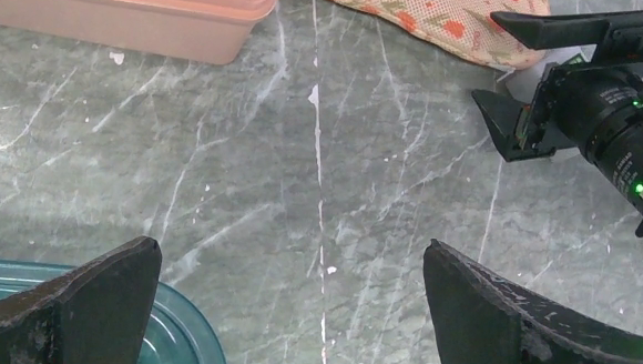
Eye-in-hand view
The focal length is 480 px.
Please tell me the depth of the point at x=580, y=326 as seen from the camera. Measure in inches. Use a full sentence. The distance between the lens and the point at x=580, y=326 is 3.2 inches.
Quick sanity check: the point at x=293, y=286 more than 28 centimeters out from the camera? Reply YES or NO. YES.
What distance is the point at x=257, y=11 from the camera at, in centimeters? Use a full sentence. From where the picture was taken, the point at x=257, y=11 is about 33.4 centimeters away.
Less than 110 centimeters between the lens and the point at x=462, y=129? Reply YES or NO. YES.
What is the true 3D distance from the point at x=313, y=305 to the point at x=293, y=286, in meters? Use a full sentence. The real-world distance between the point at x=313, y=305 and the point at x=293, y=286 is approximately 0.024 meters.
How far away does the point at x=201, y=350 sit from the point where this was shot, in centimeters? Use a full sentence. Along the camera's viewing axis, the point at x=201, y=350 is 29.1 centimeters out.
